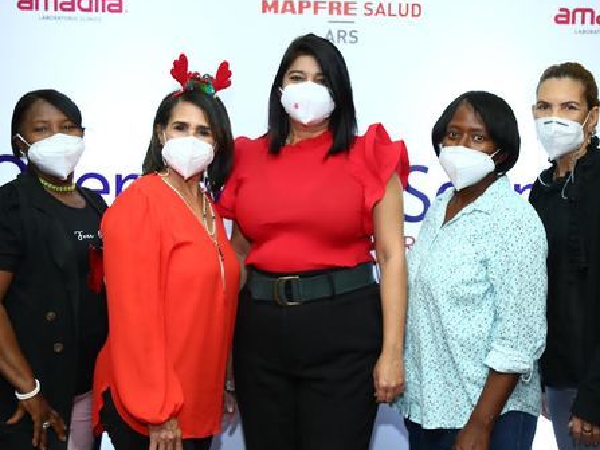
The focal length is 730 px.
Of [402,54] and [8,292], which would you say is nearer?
[8,292]

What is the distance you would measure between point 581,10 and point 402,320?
1714 mm

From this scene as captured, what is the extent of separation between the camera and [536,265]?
1774 mm

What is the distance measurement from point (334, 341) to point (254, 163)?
57cm

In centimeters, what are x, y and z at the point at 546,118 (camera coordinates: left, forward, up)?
(-72, 209, 31)

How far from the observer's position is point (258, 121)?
3.01m

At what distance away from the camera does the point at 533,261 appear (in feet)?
5.81

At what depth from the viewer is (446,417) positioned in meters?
1.84

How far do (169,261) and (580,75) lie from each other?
1298 millimetres

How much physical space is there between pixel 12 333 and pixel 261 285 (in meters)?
0.70

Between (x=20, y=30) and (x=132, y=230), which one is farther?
(x=20, y=30)

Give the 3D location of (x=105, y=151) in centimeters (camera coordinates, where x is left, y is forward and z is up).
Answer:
(81, 305, 31)

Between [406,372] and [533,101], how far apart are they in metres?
1.52

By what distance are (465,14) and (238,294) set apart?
5.28 ft

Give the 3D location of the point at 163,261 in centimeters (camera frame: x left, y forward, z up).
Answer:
(34, 183, -9)

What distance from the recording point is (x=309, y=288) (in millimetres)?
1959

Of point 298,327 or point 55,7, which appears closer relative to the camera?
point 298,327

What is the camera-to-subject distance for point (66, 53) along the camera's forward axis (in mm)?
2996

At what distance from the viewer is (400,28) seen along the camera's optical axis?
2925 mm

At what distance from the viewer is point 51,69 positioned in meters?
3.00

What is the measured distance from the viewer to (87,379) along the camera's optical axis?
2219 mm
